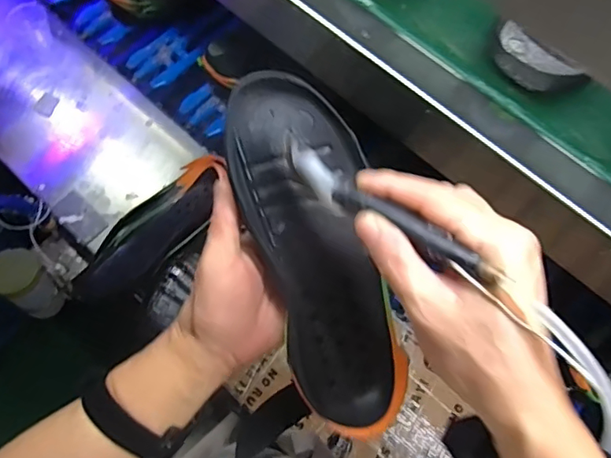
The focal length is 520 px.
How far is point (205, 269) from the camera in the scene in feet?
1.17

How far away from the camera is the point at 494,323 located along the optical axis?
9.65 inches

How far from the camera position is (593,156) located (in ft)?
1.38

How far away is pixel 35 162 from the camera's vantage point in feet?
2.86

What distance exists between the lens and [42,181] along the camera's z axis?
0.85 meters

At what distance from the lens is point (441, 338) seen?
0.839ft

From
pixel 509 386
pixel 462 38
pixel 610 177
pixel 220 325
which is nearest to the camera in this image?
pixel 509 386

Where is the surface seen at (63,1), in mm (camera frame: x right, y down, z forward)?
(-482, -454, 1035)

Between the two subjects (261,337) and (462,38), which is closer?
(261,337)

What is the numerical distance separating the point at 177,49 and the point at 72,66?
0.19 meters

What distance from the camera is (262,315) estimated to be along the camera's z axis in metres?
0.39

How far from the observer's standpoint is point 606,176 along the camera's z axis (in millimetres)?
415

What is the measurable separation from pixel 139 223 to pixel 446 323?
60.4cm

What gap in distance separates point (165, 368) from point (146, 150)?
55.9cm

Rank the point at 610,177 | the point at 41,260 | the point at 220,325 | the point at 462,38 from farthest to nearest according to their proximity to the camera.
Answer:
the point at 41,260
the point at 462,38
the point at 610,177
the point at 220,325

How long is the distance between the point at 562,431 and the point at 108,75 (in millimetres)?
887

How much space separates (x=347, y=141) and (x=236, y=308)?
14.2 centimetres

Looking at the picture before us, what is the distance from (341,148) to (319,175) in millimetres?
63

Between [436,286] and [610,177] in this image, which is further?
[610,177]

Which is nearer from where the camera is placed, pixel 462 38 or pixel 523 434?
pixel 523 434

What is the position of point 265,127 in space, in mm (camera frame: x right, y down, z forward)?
(-28, -70, 361)

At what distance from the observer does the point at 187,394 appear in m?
0.38

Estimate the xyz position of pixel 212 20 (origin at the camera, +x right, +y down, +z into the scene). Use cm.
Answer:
(-17.5, -39.0, 97.4)
